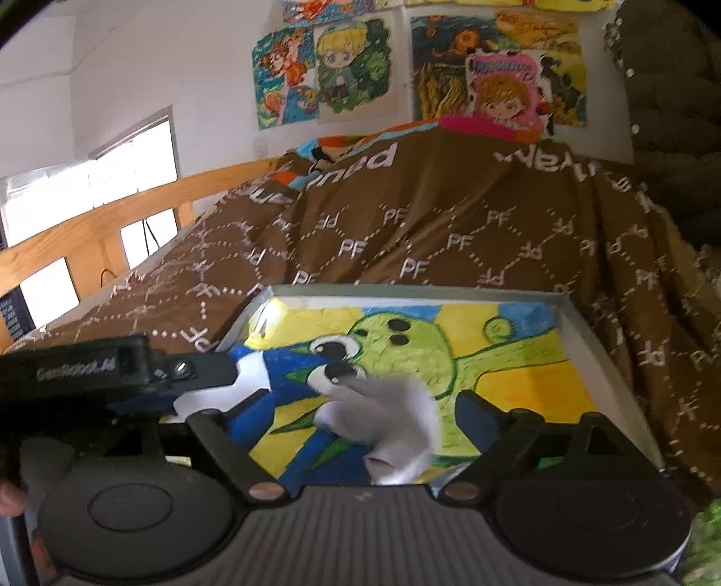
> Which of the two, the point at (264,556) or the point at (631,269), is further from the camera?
point at (631,269)
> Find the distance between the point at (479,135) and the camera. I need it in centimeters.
52.9
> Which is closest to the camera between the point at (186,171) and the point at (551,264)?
point at (551,264)
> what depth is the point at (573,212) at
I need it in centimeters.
40.6
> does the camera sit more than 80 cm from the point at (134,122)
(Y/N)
Y.
